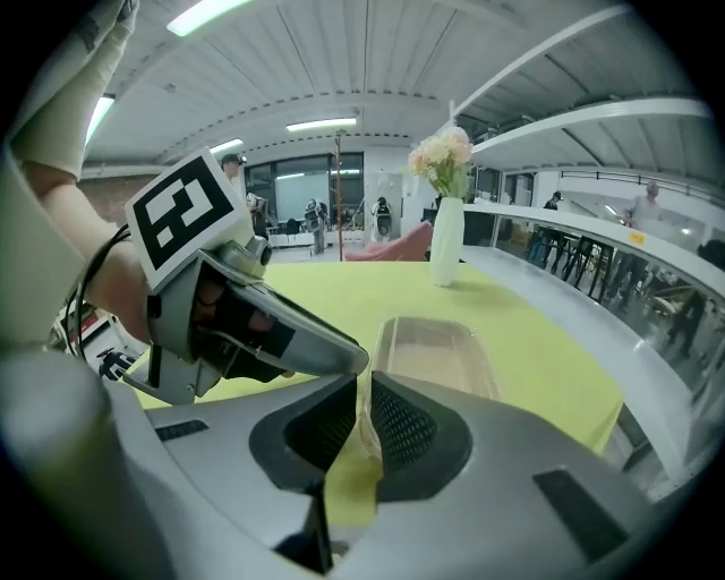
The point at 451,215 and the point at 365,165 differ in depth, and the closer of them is the point at 451,215.
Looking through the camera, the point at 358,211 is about 425.8 centimetres away.
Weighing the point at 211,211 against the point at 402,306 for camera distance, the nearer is the point at 211,211.
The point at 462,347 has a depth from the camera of 22.1 centimetres.
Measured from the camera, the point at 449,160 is 27.7 centimetres away.
